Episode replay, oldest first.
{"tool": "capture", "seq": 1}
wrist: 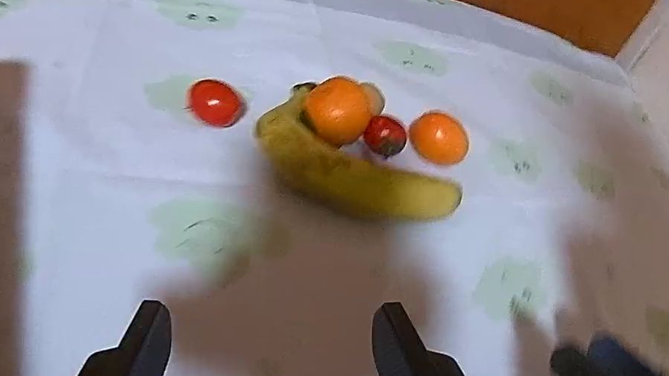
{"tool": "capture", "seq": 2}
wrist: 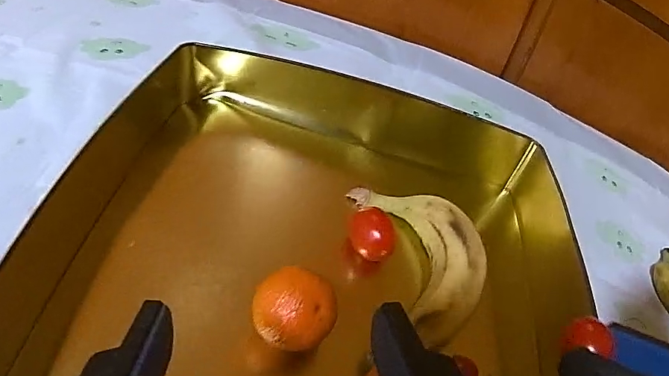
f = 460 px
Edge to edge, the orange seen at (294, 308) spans 3.9 cm.
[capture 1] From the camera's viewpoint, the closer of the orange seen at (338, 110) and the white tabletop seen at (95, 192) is the white tabletop.
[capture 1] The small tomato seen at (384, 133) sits 27.5 cm from the camera.
